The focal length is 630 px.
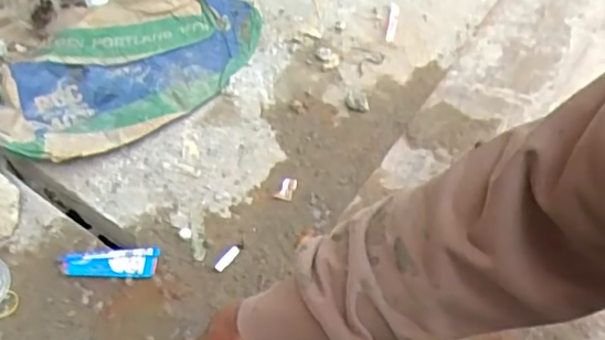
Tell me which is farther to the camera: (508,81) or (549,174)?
(508,81)

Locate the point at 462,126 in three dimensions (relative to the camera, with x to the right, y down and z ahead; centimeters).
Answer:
(19.4, -5.3, 76.0)

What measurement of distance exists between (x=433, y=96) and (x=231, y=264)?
32.4 cm

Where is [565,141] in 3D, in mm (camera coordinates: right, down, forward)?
(140, -15, 332)

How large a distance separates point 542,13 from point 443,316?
618mm

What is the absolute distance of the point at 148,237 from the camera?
26.94 inches

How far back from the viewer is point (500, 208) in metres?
0.343

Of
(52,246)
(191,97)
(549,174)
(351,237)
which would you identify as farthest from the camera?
(191,97)

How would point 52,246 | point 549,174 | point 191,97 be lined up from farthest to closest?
point 191,97
point 52,246
point 549,174

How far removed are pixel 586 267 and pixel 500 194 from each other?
6.9cm

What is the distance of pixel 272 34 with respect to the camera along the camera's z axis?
825 mm

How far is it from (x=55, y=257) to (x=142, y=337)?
0.133 m

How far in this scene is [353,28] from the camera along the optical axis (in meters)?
0.830

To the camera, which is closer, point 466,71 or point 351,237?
point 351,237

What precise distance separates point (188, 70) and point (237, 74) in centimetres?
6.2

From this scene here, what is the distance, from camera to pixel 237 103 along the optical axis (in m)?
0.773

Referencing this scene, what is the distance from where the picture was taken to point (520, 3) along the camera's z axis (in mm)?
871

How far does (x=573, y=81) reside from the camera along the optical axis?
806 mm

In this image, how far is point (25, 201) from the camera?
70.3 cm

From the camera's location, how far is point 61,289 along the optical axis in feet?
2.143

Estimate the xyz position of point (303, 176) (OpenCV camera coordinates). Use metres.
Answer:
(0.001, 0.007, 0.725)

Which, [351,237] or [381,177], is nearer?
[351,237]

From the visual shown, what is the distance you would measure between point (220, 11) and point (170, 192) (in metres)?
0.261
